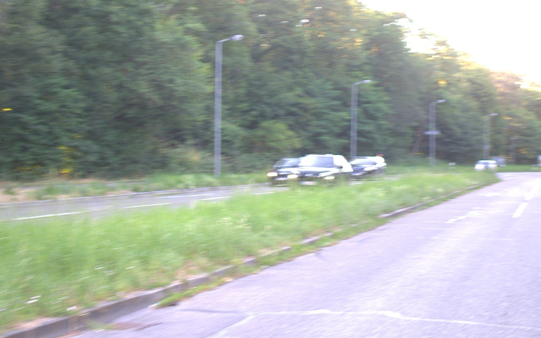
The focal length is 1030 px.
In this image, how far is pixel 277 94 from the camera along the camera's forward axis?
78.6 m

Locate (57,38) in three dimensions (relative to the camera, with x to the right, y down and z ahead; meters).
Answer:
(-8.12, -4.95, 39.46)

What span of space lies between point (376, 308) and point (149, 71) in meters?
37.5

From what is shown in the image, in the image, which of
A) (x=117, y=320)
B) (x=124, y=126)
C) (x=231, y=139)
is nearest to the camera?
(x=117, y=320)

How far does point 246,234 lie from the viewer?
49.7ft

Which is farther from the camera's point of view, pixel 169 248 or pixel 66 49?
pixel 66 49

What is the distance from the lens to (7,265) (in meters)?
9.61

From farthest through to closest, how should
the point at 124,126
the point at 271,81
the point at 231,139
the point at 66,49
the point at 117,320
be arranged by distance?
the point at 271,81 → the point at 231,139 → the point at 124,126 → the point at 66,49 → the point at 117,320

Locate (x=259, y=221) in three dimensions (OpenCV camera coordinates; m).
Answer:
(-0.18, 0.84, 16.66)

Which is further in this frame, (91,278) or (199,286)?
(199,286)

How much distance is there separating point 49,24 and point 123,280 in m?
30.7

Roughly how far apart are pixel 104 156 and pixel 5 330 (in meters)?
38.0

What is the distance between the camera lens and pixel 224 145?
216 feet

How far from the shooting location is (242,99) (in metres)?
74.2

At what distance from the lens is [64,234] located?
1059cm

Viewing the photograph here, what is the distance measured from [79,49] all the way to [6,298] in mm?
36203

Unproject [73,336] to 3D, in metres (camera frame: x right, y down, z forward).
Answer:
(-1.71, 1.43, 8.95)

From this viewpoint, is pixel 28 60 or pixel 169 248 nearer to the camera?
pixel 169 248

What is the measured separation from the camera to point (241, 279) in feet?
43.2

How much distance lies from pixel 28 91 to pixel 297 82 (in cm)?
3998

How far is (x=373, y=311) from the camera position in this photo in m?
10.7

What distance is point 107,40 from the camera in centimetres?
4557

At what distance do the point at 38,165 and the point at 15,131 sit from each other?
213cm
